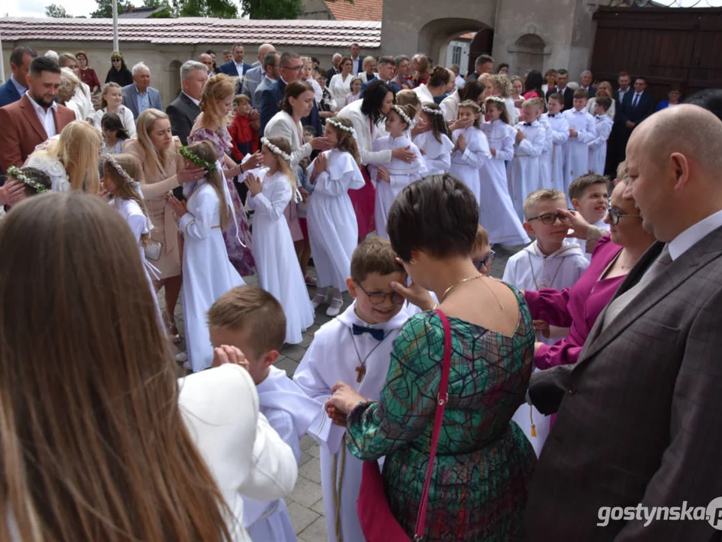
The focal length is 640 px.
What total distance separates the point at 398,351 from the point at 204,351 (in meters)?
3.48

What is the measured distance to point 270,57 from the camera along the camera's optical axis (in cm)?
951

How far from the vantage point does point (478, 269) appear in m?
3.48

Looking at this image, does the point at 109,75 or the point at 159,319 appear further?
the point at 109,75

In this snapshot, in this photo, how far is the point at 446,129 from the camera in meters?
7.98

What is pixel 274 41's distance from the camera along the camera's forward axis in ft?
57.2

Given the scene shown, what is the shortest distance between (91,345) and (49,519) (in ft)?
0.90

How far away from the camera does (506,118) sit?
922 centimetres

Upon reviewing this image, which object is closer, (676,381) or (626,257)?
(676,381)

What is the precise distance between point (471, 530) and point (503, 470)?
0.70 ft

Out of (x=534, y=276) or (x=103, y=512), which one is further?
(x=534, y=276)

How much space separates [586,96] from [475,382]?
11218 mm

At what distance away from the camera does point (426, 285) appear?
2061mm

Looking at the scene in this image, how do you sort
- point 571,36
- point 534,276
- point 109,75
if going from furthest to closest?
point 571,36, point 109,75, point 534,276

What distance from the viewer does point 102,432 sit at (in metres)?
1.05

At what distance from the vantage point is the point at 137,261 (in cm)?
110

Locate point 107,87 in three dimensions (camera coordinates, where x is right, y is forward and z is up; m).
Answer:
(-3.31, 8.24, 2.39)

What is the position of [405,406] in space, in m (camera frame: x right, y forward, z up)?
(0.13, 1.85, -0.39)

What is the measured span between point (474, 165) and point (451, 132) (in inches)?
21.1

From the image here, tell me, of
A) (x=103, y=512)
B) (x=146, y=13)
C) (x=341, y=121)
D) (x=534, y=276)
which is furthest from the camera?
(x=146, y=13)

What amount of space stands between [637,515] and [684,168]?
0.93 metres

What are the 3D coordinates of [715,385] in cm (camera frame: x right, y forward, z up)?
(84, 153, -27)

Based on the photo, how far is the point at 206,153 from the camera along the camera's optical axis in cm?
484
